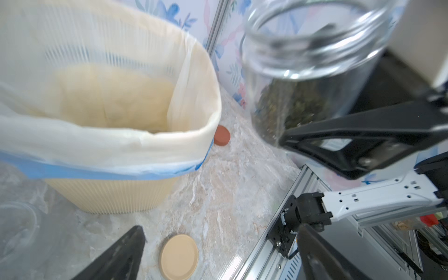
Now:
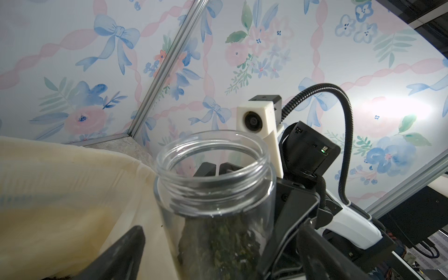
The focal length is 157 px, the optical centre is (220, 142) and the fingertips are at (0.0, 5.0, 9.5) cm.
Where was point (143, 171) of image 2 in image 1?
[190, 40]
